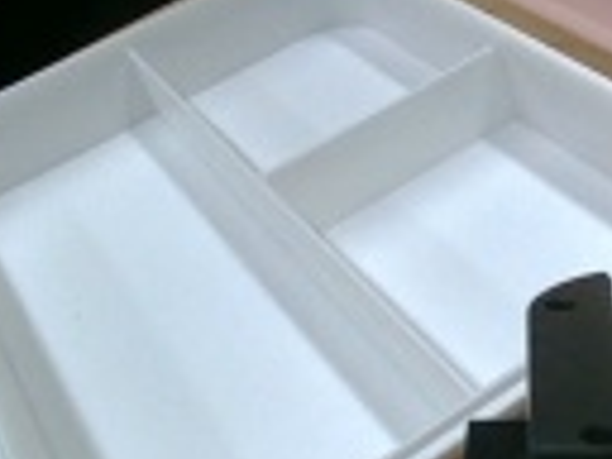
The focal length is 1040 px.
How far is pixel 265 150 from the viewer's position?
1.049 feet

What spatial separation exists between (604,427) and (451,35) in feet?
0.783

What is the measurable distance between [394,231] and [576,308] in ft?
0.561

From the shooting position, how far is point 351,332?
9.65 inches

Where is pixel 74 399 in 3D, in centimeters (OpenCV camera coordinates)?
(-5.3, 4.1, 26.5)

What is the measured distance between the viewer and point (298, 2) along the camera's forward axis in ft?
1.170

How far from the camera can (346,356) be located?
24.3 centimetres

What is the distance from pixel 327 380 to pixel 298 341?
1.6cm

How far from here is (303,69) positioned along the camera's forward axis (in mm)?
346

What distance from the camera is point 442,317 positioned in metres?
0.244

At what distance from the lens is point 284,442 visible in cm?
23.1

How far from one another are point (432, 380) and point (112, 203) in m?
0.140

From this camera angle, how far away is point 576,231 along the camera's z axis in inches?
9.84

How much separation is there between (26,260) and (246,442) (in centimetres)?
11.2

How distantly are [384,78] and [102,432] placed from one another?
0.139 metres

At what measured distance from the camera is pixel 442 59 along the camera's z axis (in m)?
0.312

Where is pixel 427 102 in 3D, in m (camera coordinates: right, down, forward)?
(0.033, -0.034, 0.282)

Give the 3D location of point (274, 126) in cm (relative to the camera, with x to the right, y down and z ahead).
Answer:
(-0.8, -3.1, 32.7)
